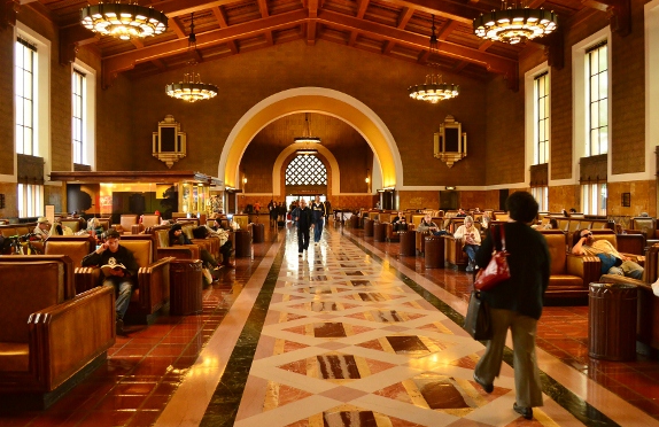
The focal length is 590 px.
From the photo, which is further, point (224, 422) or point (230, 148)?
point (230, 148)

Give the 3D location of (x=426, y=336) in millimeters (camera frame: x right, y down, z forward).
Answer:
(918, 1169, 5581)

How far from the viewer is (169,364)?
15.3ft

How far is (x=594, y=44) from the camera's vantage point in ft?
53.3

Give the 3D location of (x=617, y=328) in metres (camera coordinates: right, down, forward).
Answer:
(2.33, 0.93, 4.78)

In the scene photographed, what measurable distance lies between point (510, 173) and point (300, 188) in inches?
721

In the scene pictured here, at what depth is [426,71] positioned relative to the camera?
24.5m

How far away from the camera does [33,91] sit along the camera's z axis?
15654 millimetres

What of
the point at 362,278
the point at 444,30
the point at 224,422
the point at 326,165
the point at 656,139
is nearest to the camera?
the point at 224,422

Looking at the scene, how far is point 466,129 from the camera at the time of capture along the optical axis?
82.6 feet

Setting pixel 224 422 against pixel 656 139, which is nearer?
pixel 224 422

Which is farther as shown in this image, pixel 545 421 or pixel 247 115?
pixel 247 115

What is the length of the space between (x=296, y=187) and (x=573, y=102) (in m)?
23.3

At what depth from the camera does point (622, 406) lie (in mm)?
3688

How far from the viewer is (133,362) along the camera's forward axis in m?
4.73

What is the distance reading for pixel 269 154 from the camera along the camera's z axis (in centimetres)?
3694

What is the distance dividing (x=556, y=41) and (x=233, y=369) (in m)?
16.6

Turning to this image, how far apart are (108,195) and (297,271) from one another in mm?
8681

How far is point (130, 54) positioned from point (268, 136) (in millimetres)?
16413

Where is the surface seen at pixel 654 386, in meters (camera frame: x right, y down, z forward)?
(2.27, 1.20, 4.12)

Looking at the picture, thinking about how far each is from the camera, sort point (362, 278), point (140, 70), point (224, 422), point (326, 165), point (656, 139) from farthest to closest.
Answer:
point (326, 165) → point (140, 70) → point (656, 139) → point (362, 278) → point (224, 422)

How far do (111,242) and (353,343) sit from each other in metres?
2.69

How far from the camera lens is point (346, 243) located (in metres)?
17.5
